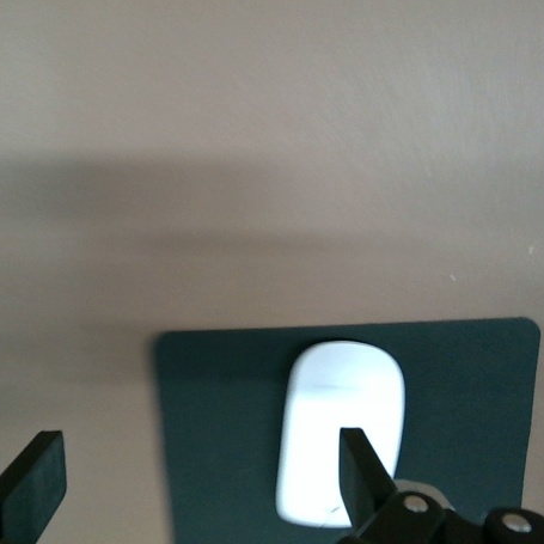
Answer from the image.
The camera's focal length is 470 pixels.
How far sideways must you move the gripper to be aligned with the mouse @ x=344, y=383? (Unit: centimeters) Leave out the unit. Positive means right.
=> 6.8
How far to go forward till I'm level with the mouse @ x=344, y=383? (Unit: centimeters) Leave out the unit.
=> 7.4
